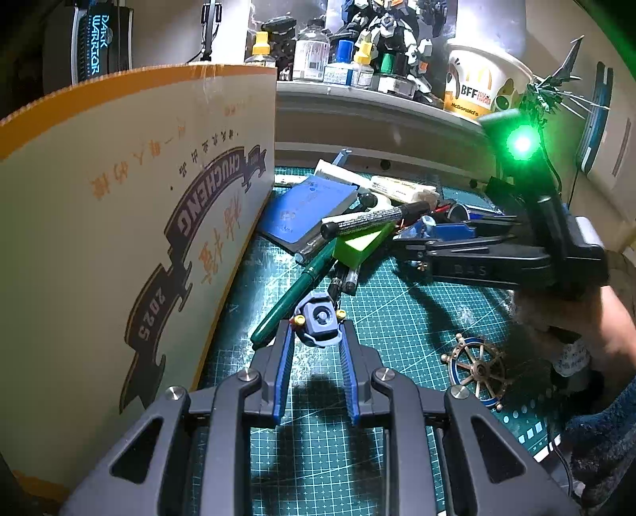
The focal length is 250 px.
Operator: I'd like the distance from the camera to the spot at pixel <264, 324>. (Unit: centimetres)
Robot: I'd estimate 16.1 centimetres.
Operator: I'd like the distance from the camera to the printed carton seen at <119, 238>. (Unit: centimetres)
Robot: I'd estimate 6.0 centimetres.
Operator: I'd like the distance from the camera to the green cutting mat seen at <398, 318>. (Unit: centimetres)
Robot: I'd estimate 18.7 centimetres.
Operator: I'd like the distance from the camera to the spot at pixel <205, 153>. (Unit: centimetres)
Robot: I'd estimate 10.7 centimetres.
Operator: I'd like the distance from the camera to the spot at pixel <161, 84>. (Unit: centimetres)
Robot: I'd estimate 5.7 centimetres.
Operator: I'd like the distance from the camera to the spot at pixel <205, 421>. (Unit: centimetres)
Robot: I'd estimate 6.2 centimetres.
